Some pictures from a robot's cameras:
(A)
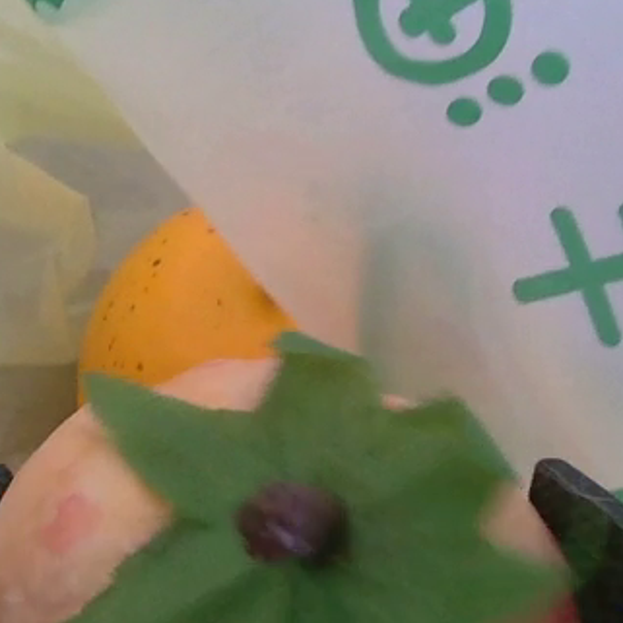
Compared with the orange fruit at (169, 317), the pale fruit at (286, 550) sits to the right in the photo.
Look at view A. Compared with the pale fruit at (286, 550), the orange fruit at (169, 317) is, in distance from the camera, farther.
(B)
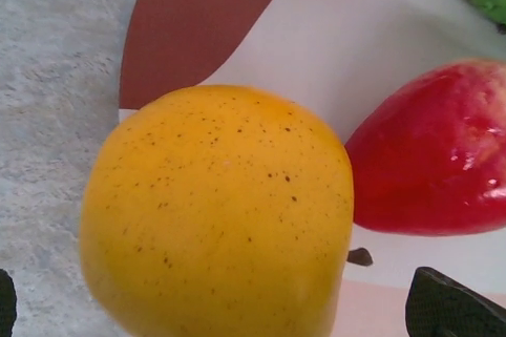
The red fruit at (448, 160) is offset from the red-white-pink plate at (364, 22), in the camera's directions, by 9 mm to the right, 57 mm down and 45 mm back.
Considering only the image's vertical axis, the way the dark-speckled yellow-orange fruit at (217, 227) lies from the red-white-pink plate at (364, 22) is down.
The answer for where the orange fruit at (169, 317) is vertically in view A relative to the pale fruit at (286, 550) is up.
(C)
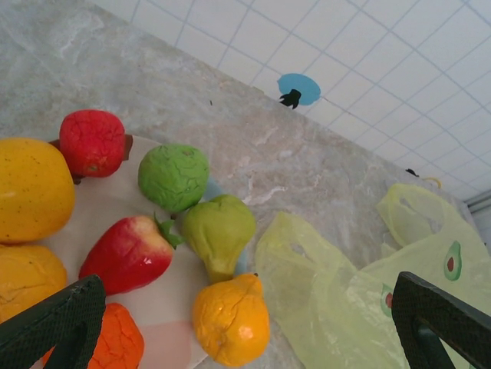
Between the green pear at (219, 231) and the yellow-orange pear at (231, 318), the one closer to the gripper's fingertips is the yellow-orange pear.
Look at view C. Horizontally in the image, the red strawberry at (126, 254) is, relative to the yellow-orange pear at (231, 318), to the left.
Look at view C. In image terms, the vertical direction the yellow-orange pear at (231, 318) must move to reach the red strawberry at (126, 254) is up.
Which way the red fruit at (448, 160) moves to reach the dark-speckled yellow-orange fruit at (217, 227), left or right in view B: left.
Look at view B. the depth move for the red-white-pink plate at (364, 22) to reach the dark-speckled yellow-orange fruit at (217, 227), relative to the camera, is closer
